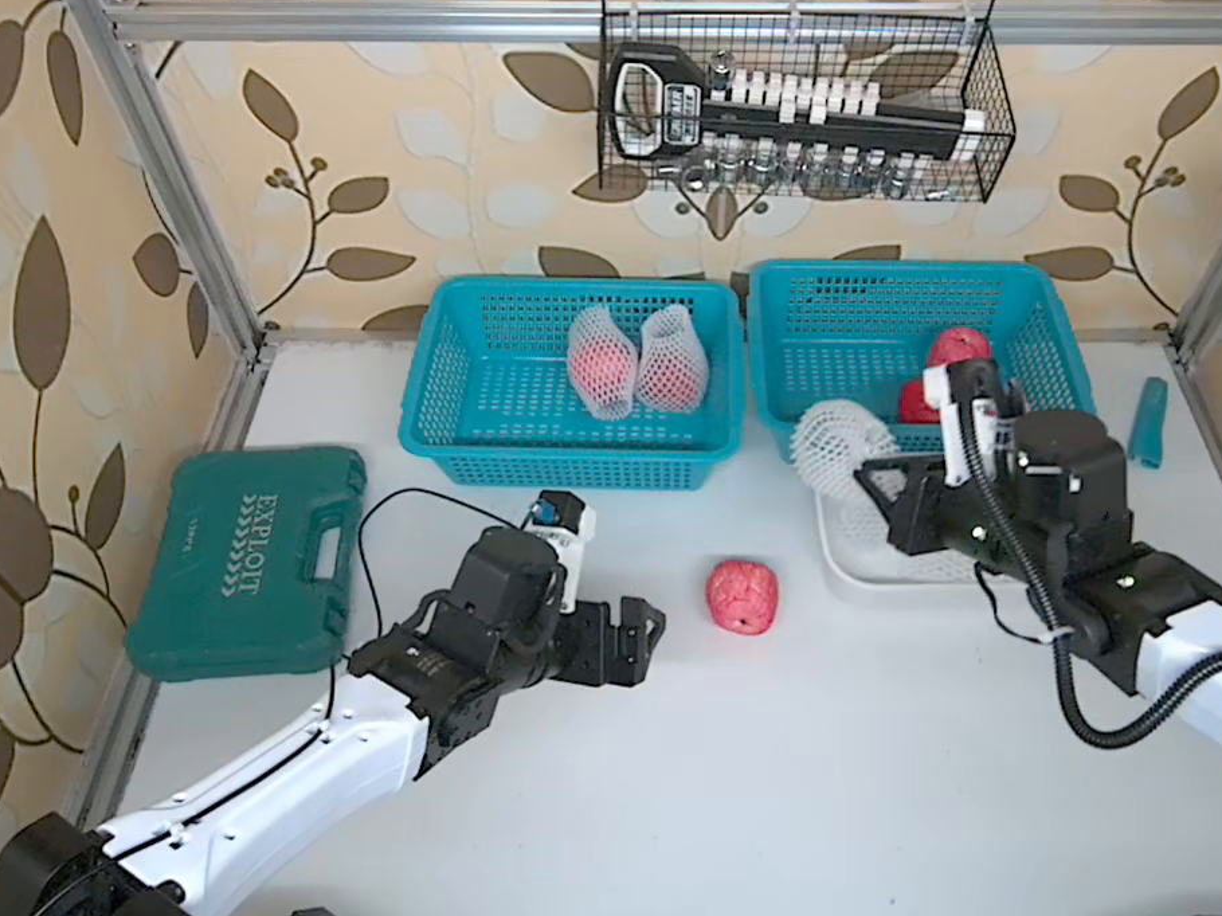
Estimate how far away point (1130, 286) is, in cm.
120.6
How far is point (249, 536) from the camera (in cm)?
98.9
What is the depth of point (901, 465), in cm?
75.2
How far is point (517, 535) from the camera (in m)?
0.686
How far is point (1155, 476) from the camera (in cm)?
109.0
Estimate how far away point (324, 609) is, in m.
0.938
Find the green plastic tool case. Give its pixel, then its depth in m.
(253, 568), 0.965 m
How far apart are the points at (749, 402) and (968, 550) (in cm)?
37.9
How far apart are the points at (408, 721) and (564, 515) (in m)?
0.228
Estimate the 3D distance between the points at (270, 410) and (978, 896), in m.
0.914
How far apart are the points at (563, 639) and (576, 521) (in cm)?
9.2
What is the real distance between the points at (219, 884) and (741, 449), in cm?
66.6
